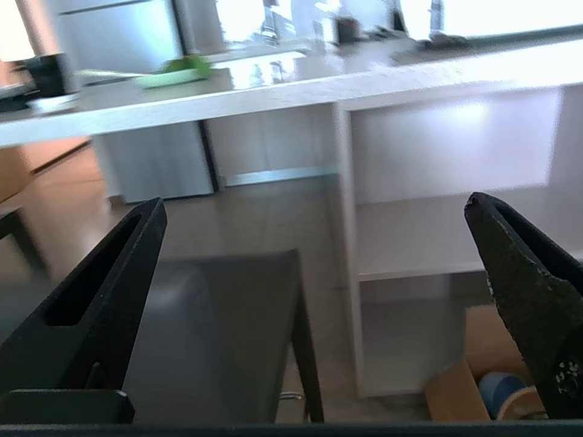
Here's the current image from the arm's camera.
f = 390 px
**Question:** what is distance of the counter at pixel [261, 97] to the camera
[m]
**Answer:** 0.596

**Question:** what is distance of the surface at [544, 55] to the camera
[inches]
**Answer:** 21.8

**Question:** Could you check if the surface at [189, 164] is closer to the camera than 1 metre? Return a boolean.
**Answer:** false

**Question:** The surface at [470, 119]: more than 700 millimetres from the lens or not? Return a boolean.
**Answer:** true

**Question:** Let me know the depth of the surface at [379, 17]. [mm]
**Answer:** 2029

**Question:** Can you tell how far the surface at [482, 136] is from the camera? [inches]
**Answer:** 36.9

